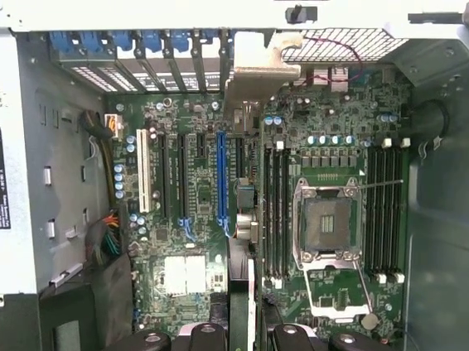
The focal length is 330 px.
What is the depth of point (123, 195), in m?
0.35
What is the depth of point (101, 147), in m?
0.33
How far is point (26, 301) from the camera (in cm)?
21.1
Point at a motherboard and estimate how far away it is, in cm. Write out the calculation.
Position in the image: (329, 151)
Edge pixels: (118, 199), (406, 204)
Size in the image = √((406 − 118)² + (204 − 199)²) = 288 px
Real size ≈ 31.5 cm
Distance from the camera = focal length × real size / size in the image = 330 × 31.5 / 288 = 36.1 cm
